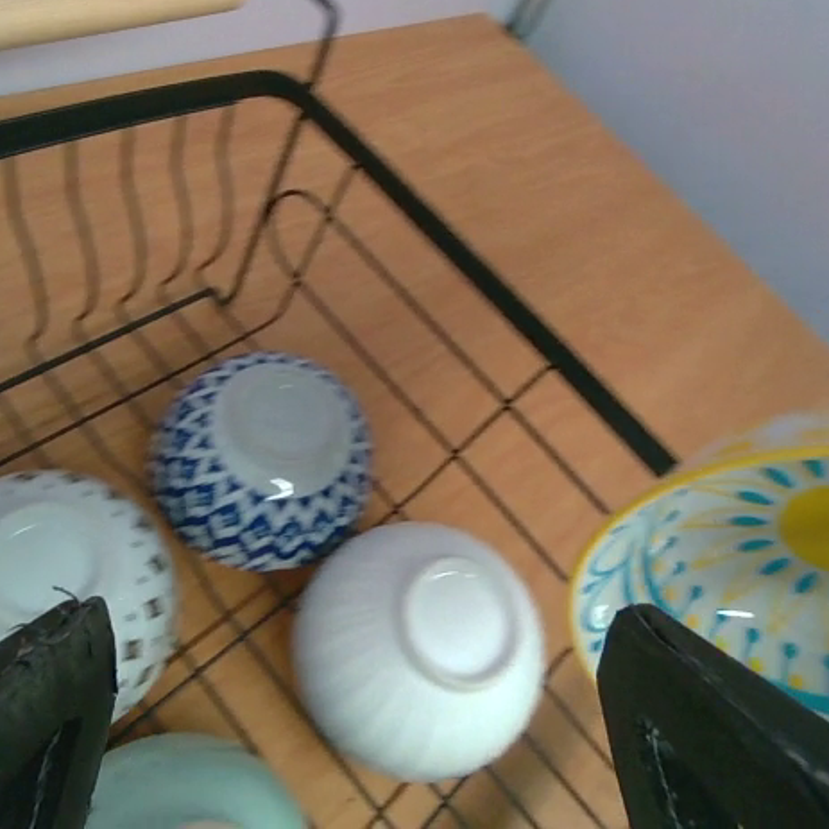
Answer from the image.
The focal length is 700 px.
If a pan meant to centre the dotted white bowl at [29, 541] went the right way but far too far, which edge of the view would the dotted white bowl at [29, 541] drift toward, right or left? right
Rotate the picture 90 degrees clockwise: which edge, top or bottom, is the blue-and-white bowl at [260, 448] now closer to? top
For a person standing where the camera is and facing the same way, which hand, right or left, is farther from the dotted white bowl at [29, 541]? right
